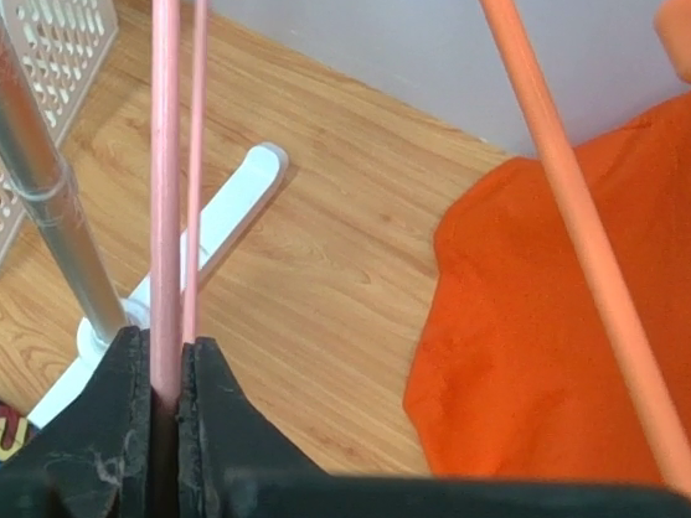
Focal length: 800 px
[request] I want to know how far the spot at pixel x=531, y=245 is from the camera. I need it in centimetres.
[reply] ~54.6 cm.
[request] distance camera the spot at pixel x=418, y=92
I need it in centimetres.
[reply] ~64.2 cm.
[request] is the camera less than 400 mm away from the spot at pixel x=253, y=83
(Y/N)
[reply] N.
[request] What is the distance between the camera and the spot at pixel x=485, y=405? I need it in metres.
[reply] ~0.540 m.
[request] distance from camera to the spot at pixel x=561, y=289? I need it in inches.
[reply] ~21.1 in.
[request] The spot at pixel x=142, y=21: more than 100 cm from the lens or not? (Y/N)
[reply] N.
